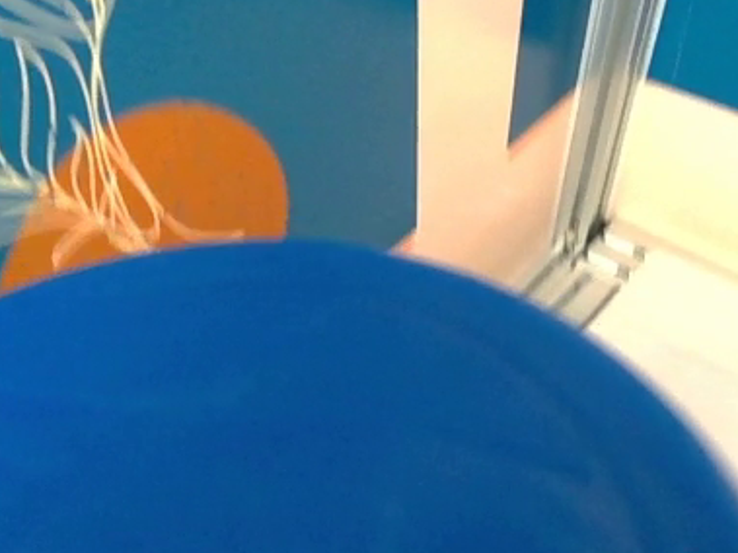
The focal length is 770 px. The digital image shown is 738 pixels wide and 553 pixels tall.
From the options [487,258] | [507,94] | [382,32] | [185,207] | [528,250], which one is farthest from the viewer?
[528,250]

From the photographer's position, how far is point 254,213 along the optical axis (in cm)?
36.2

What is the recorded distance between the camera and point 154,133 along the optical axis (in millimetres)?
293

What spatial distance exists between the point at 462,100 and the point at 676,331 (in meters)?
0.269

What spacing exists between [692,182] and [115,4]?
522 mm

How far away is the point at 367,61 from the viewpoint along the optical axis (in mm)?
382

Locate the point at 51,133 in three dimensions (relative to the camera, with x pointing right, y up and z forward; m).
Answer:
(-0.110, 0.050, 0.257)

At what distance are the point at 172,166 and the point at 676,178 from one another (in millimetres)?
479

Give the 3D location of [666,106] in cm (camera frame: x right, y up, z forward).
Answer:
(23.4, 13.5, 61.8)

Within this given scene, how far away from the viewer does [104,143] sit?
0.907 feet

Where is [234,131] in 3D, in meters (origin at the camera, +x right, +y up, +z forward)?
(-0.059, 0.063, 0.329)

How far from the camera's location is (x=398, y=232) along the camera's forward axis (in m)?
0.487

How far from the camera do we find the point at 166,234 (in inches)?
12.69

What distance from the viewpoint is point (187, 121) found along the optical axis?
305 millimetres

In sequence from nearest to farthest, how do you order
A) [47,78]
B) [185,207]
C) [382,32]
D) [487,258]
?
1. [47,78]
2. [185,207]
3. [382,32]
4. [487,258]

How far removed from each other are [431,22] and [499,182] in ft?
0.624

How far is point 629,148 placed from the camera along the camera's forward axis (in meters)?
0.663

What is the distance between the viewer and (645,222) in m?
0.696

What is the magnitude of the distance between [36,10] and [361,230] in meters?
0.244

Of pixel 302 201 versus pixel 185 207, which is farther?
pixel 302 201

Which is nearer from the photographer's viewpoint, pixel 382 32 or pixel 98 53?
pixel 98 53

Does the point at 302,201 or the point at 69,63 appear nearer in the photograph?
the point at 69,63

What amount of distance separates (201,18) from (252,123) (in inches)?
2.31
